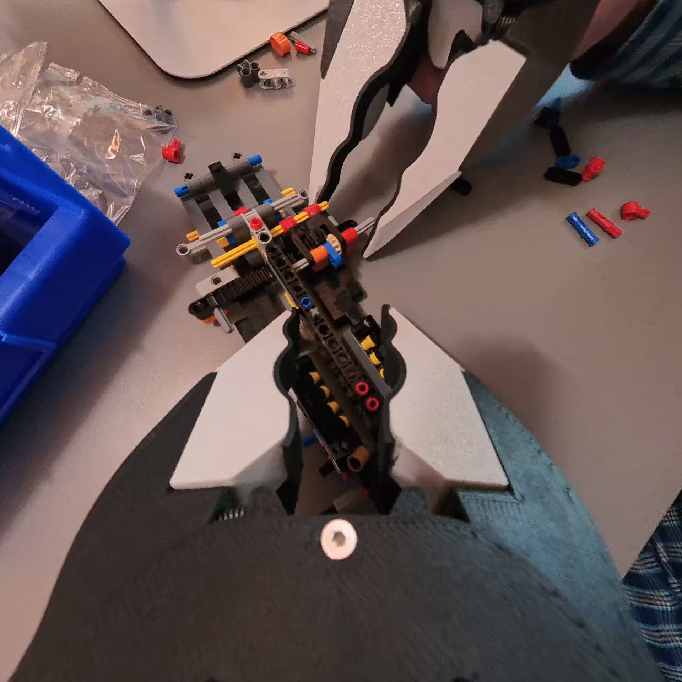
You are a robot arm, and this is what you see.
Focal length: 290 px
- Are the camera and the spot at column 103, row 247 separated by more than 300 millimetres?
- no
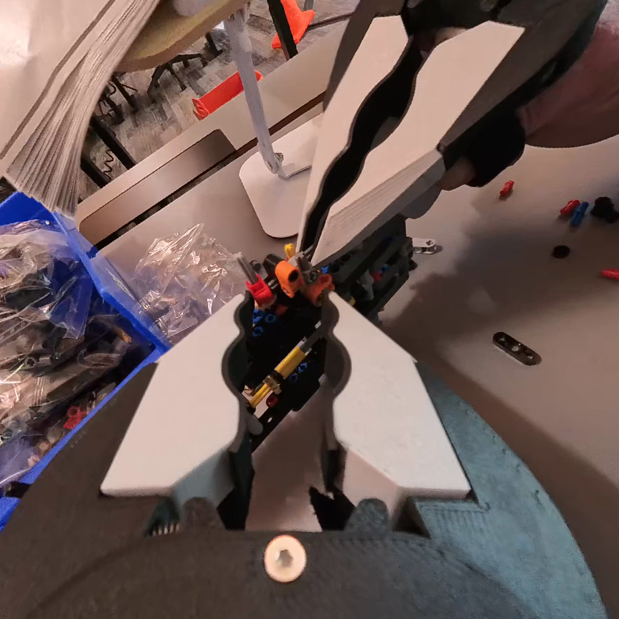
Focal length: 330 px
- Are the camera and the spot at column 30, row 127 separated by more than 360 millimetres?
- no
